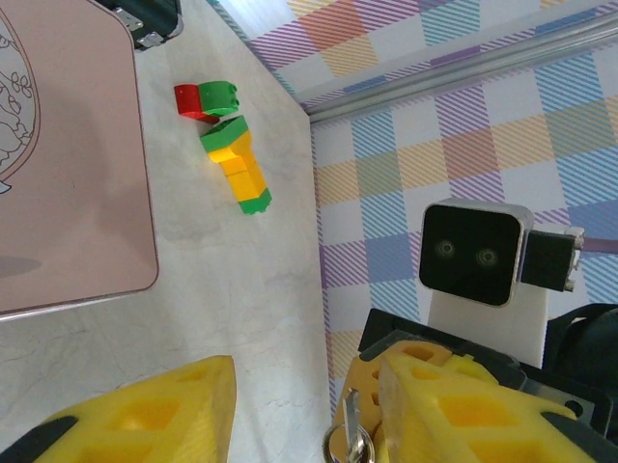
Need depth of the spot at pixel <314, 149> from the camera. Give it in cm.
It's 85 cm away.
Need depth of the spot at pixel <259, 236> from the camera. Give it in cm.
About 53 cm.
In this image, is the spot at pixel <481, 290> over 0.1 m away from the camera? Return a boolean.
True
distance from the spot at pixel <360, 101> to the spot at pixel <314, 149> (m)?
My estimate is 0.14 m.
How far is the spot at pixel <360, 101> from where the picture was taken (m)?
Roughly 0.79 m from the viewpoint.
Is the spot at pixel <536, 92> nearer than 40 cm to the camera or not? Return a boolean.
False
